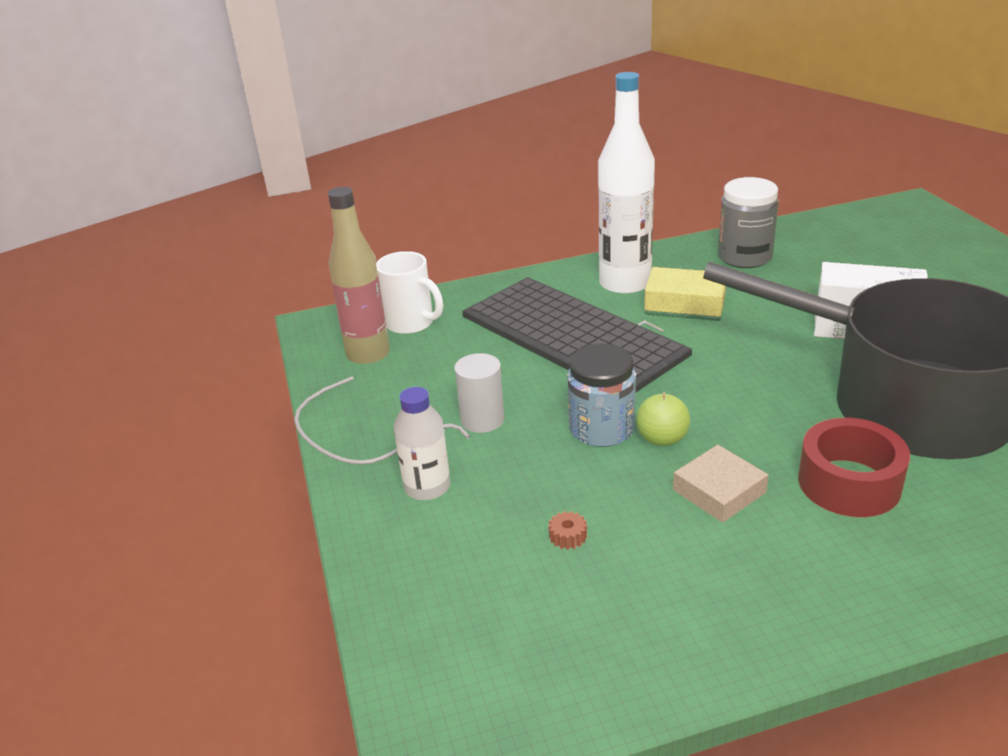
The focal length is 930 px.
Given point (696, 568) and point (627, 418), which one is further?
point (627, 418)

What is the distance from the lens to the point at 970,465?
0.991 meters

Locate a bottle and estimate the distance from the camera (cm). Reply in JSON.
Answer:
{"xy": [355, 284], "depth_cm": 116.7}

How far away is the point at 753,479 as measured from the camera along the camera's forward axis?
3.140 feet

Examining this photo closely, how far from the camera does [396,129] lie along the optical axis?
12.641ft

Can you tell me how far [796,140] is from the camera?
3468 mm

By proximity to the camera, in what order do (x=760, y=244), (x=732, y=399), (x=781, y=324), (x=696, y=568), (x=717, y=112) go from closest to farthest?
1. (x=696, y=568)
2. (x=732, y=399)
3. (x=781, y=324)
4. (x=760, y=244)
5. (x=717, y=112)

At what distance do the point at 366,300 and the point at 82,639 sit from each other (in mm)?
959

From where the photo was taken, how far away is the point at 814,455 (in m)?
0.947

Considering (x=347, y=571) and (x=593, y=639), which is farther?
(x=347, y=571)

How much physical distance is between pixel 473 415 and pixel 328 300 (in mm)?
1685

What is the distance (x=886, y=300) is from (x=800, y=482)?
281 mm

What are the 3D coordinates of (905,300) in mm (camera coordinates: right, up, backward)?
(481, 93, -1112)

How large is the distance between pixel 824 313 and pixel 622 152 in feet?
1.169

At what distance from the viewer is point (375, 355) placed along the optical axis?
1.232 metres

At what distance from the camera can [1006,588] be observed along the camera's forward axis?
0.850 meters

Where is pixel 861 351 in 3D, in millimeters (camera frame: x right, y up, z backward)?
(387, 29, -1006)

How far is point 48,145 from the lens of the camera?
119.97 inches
